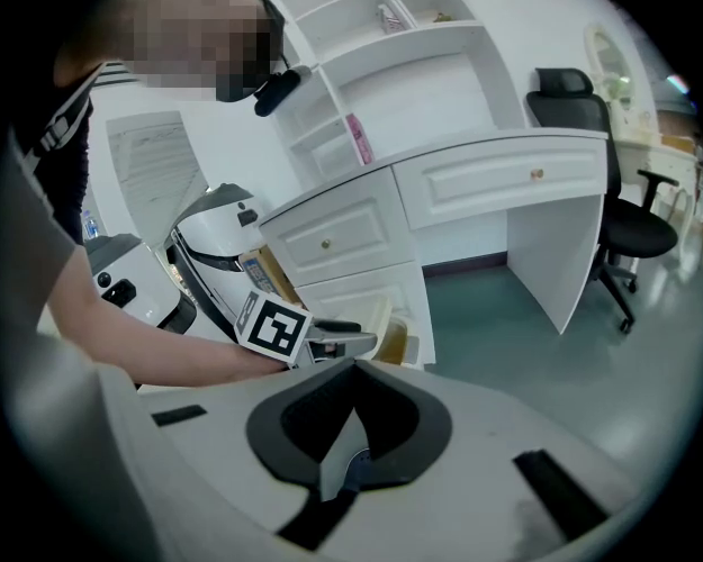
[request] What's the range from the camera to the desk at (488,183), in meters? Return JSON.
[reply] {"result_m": 0.257}
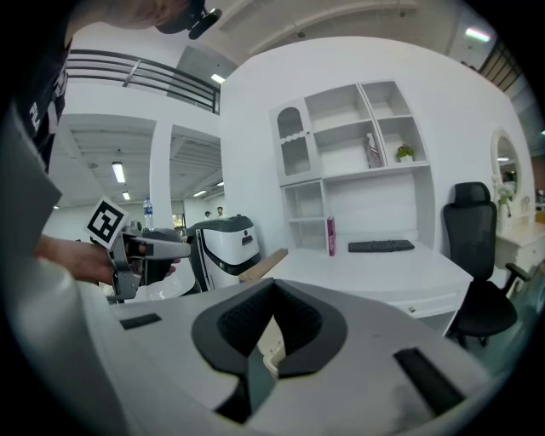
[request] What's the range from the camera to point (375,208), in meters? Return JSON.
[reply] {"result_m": 0.851}
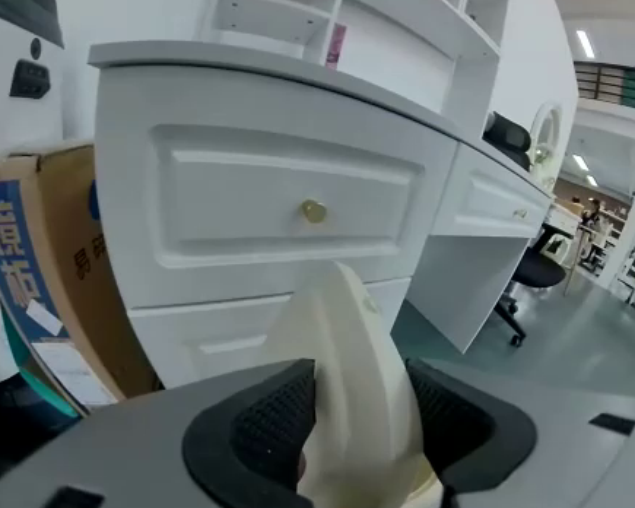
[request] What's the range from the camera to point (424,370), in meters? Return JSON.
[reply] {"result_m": 0.091}
